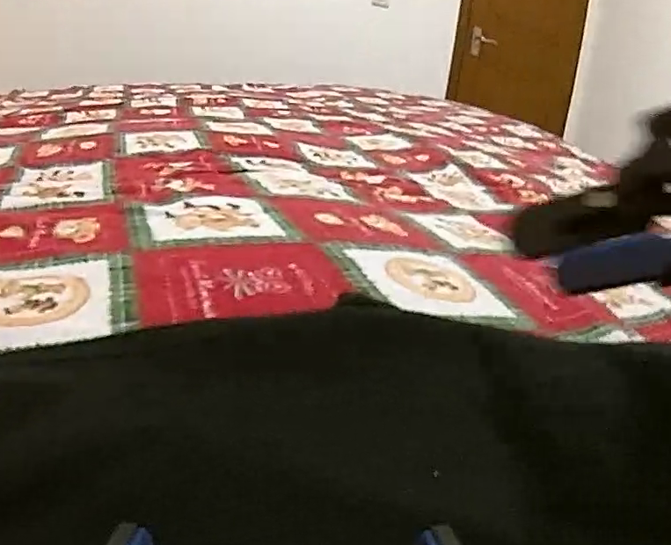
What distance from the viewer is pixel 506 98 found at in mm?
2864

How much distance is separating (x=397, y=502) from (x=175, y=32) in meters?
2.386

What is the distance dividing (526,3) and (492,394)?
3119 millimetres

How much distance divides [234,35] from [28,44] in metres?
0.888

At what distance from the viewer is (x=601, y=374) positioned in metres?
0.189

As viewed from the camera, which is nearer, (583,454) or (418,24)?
(583,454)

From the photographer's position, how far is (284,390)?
150mm

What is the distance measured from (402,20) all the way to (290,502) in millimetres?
2735

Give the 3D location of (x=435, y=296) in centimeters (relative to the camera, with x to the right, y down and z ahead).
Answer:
(4.9, 1.1, 26.2)

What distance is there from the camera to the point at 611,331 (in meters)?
0.281

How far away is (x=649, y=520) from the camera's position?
136mm

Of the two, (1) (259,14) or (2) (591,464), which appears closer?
(2) (591,464)

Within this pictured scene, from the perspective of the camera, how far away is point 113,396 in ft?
0.439

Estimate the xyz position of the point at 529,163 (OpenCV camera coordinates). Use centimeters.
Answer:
(28.4, -17.1, 74.9)

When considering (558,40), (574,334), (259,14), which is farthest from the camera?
(558,40)

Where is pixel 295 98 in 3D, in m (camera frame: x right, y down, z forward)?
(-0.078, -0.389, 1.145)

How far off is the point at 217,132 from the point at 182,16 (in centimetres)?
185.0

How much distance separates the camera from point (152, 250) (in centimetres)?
26.2

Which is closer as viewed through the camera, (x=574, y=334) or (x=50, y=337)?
(x=50, y=337)

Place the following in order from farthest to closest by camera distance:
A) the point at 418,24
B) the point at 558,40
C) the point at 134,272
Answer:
the point at 558,40 > the point at 418,24 > the point at 134,272

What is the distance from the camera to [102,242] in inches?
10.56

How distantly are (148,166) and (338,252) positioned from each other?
0.770 feet

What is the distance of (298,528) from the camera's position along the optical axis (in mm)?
113
